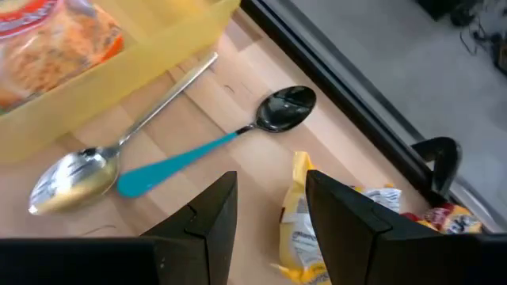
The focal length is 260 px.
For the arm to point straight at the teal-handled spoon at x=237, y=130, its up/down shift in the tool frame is 0.023 meters down.
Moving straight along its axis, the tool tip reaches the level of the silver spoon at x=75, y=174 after 0.065 meters.
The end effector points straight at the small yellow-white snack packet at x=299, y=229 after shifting 0.026 meters to the right and 0.077 meters down.
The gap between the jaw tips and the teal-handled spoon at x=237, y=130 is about 0.149 meters.
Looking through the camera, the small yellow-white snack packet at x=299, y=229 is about 0.196 meters away.
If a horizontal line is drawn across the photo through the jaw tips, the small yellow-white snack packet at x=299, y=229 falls below it.
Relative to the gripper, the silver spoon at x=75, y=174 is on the left.
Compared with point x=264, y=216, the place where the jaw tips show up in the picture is higher.
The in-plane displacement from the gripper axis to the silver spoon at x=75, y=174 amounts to 0.136 meters to the left and 0.030 meters down.
